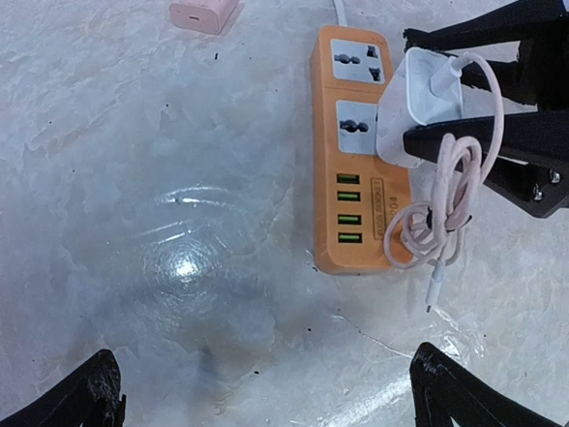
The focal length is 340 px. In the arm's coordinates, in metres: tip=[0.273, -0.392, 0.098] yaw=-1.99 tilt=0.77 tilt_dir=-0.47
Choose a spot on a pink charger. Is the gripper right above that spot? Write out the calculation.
Pink charger: at (208, 0)
Spot straight below the gripper: (256, 342)
Gap right in the image ≈ -0.032 m
Gap up in the image ≈ 0.223 m
Image right, in the arm's axes = (cos(yaw), sin(yaw)) = (cos(-1.99), sin(-1.99)) = (-0.407, -0.913)
Image up, in the arm's axes = (-sin(yaw), cos(yaw)) = (0.913, -0.407)
Move = gap right × image right + gap up × image up = -0.032 × (-0.407, -0.913) + 0.223 × (0.913, -0.407) = (0.217, -0.062) m
Goal = tip + move = (0.273, -0.392) + (0.217, -0.062) = (0.490, -0.454) m
Distance to move = √(0.217² + (-0.062)²) = 0.226 m
Lined up (within 0.02 m)? 0.226 ≥ 0.02, so no
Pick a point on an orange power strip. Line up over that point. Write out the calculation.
Orange power strip: at (361, 190)
Spot straight below the gripper: (256, 342)
Gap right in the image ≈ 0.055 m
Gap up in the image ≈ 0.077 m
Image right, in the arm's axes = (cos(yaw), sin(yaw)) = (cos(-1.99), sin(-1.99)) = (-0.407, -0.913)
Image up, in the arm's axes = (-sin(yaw), cos(yaw)) = (0.913, -0.407)
Move = gap right × image right + gap up × image up = 0.055 × (-0.407, -0.913) + 0.077 × (0.913, -0.407) = (0.048, -0.082) m
Goal = tip + move = (0.273, -0.392) + (0.048, -0.082) = (0.321, -0.474) m
Distance to move = √(0.048² + (-0.082)²) = 0.095 m
Already lined up (within 0.02 m)? 0.095 ≥ 0.02, so no
